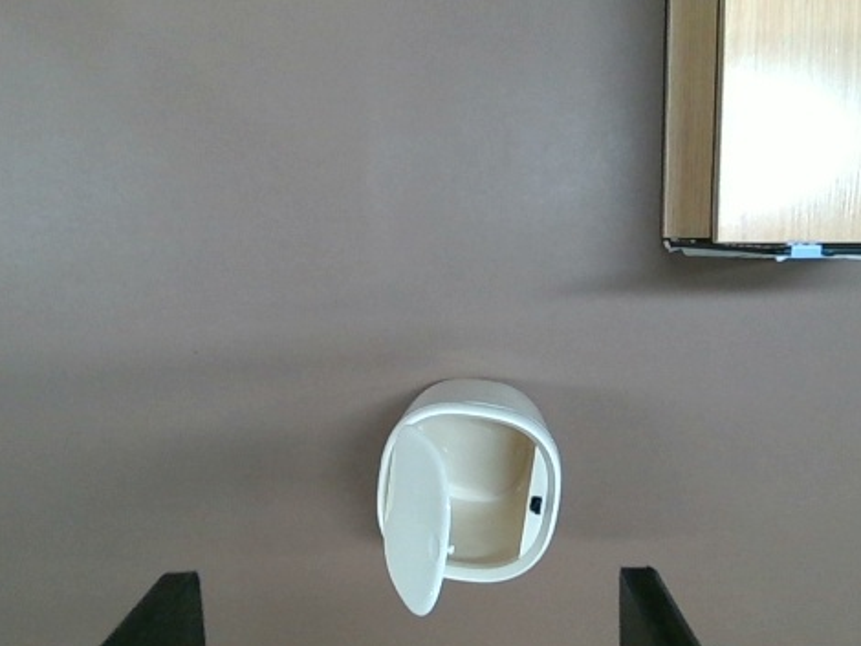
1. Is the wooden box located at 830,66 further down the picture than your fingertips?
no
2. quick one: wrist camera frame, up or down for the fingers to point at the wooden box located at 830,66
up
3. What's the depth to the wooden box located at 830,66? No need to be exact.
around 0.45 metres
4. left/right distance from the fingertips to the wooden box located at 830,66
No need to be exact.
right: 0.25 metres
